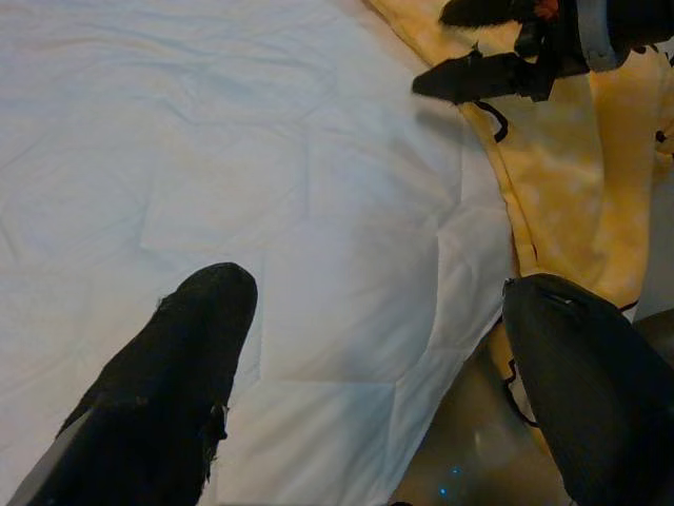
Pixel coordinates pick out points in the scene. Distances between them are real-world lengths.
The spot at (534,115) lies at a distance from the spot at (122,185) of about 32.1 cm.
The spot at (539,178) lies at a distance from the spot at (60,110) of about 41.3 cm.
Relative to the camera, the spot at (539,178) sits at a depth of 32.0 cm.
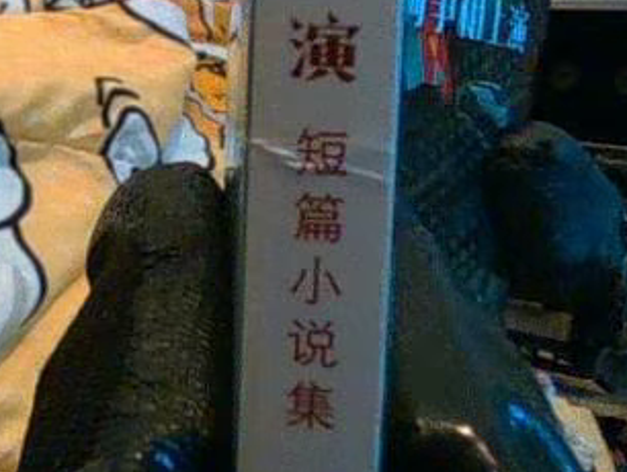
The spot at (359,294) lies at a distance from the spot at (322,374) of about 0.6 cm.
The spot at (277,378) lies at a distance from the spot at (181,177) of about 3.1 cm.
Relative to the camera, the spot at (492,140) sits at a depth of 16.9 cm.
